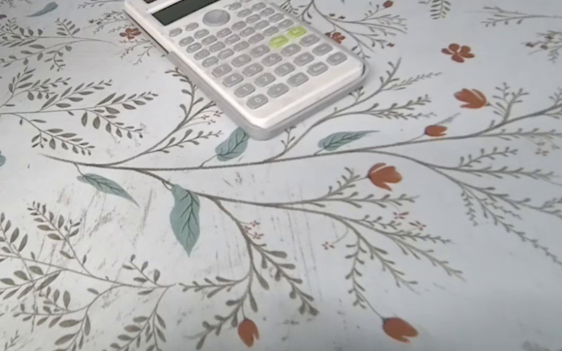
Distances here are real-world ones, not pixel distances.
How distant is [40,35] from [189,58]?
13.7 cm

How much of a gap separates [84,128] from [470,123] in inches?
8.39

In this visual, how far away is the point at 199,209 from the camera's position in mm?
237

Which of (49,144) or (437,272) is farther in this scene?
(49,144)

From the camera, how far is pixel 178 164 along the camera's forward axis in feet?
0.83

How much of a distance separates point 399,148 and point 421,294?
7.8 cm

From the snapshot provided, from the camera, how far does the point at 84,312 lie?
19.6 centimetres

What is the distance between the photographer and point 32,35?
0.33m

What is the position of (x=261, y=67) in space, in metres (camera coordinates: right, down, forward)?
(-0.014, -0.060, 0.286)

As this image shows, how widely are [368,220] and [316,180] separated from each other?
0.101 ft

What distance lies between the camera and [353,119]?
0.28 meters

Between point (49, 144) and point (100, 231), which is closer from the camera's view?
point (100, 231)

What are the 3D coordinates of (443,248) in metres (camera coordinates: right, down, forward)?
(0.065, 0.029, 0.232)

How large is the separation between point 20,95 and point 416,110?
0.801ft

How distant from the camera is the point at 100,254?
0.21m

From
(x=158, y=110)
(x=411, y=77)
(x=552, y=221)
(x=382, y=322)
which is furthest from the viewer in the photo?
(x=411, y=77)

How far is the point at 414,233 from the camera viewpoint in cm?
23.5

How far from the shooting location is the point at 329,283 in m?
0.22

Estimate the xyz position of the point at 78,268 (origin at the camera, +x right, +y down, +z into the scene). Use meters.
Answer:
(-0.095, 0.041, 0.210)

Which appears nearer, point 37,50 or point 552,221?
point 552,221

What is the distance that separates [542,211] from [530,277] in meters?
0.04

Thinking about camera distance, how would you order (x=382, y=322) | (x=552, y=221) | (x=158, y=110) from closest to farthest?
(x=382, y=322), (x=552, y=221), (x=158, y=110)

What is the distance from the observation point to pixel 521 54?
322mm
